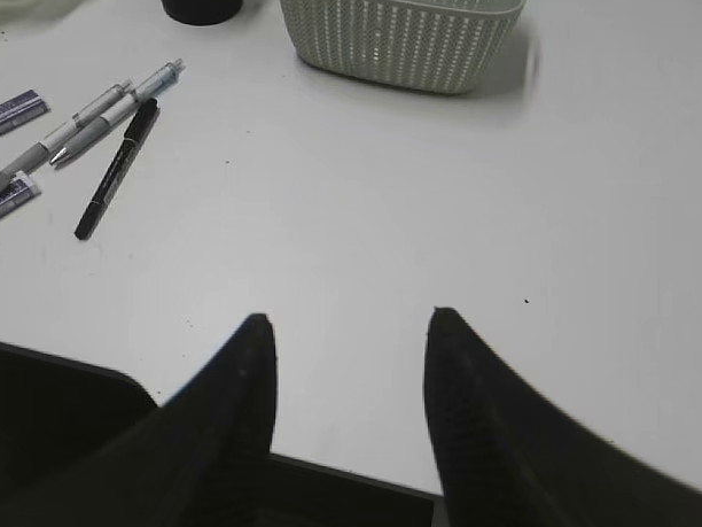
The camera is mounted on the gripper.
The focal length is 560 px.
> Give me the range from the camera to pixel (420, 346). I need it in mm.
357 millimetres
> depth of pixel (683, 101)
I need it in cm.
49.1 centimetres
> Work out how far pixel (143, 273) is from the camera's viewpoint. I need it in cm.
37.8 centimetres
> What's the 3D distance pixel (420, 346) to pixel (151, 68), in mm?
337 millimetres
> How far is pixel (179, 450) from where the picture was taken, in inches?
2.9 inches
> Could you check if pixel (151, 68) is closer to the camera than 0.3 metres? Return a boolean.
false
